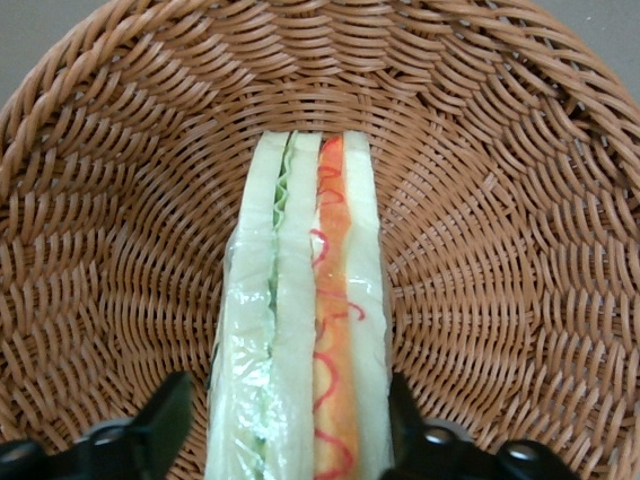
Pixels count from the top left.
Determine whether the basket near (x=500, y=197) is positioned at a distance of less than 10 centimetres from the camera. Answer yes or no.
Answer: No.
farther from camera: the sandwich near (x=303, y=343) or pixel (x=84, y=454)?
Answer: The sandwich near (x=303, y=343).
Estimate the true distance between pixel (x=16, y=275) and the basket near (x=500, y=197). I need it in cm.
Answer: Roughly 21.7 centimetres.
Does the camera see pixel (x=104, y=188) from a shorter distance than pixel (x=611, y=98)? Answer yes or no.
Answer: No.
Depth reading at pixel (x=462, y=232), in cm?
Answer: Roughly 20.8 centimetres.
Estimate depth: pixel (x=280, y=144). I need it in cm.
Answer: Roughly 18.2 centimetres.
Q: distance between the sandwich near (x=303, y=343) and pixel (x=104, y=188), in cm?
Answer: Roughly 13.0 centimetres.
